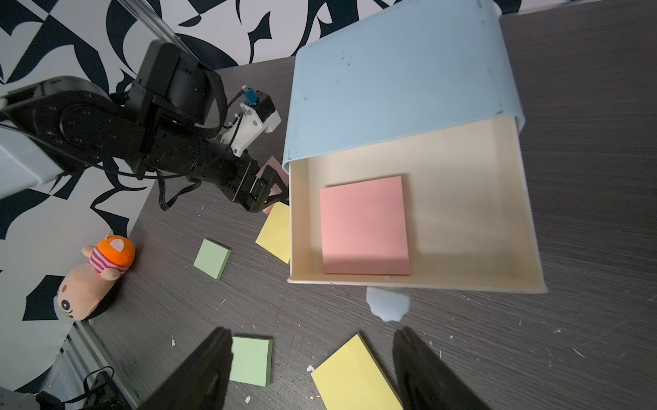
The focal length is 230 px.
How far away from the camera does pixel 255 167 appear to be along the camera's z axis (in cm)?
32.6

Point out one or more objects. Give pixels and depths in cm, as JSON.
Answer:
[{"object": "knob", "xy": [388, 307], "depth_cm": 16.2}]

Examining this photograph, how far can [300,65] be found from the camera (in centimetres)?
23.6

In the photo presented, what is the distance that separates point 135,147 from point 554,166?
435 mm

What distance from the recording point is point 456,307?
0.249m

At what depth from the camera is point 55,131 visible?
7.25 inches

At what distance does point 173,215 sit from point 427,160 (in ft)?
1.883

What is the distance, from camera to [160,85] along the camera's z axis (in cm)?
22.3

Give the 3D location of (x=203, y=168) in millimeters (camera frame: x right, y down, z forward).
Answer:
(-138, -43, 279)

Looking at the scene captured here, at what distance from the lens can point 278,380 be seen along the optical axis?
0.312 metres

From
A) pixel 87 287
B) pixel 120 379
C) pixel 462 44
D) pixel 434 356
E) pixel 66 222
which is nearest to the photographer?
pixel 434 356

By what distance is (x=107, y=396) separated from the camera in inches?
17.08

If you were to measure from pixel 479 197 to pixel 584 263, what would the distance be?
15.0 cm

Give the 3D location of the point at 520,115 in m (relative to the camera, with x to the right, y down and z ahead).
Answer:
(0.120, -0.050, 0.135)

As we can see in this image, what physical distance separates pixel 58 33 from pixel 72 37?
2.2 cm

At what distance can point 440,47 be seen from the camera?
6.58 inches

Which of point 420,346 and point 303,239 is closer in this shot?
point 420,346

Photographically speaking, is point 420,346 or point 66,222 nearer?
point 420,346
